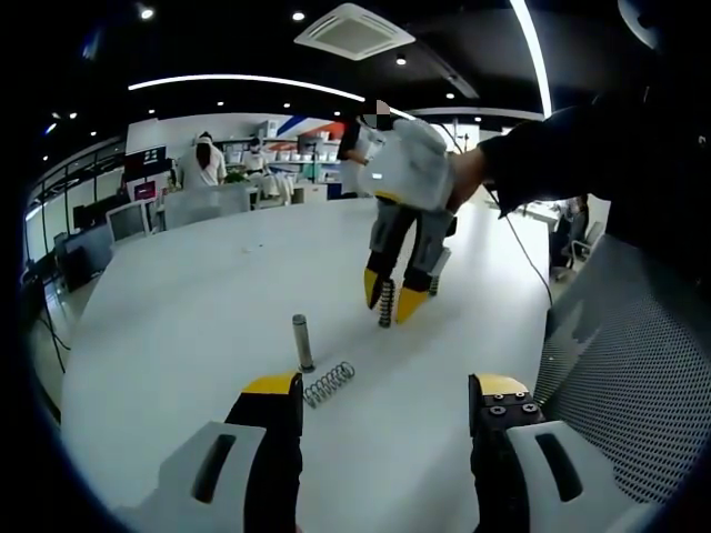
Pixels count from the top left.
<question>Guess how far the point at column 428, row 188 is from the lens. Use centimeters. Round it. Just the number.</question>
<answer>18</answer>
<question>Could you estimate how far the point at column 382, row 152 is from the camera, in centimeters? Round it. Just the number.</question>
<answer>18</answer>
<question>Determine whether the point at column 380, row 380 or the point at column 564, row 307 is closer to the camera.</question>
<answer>point at column 380, row 380</answer>
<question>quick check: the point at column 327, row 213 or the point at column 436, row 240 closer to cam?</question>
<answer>point at column 436, row 240</answer>
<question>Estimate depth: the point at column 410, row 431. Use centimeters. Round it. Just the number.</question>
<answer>15</answer>
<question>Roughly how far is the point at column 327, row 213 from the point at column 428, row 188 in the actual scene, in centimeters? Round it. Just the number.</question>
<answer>83</answer>
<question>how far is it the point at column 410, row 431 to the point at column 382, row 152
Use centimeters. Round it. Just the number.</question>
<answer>22</answer>
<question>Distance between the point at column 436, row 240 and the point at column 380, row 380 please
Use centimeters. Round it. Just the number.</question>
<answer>14</answer>
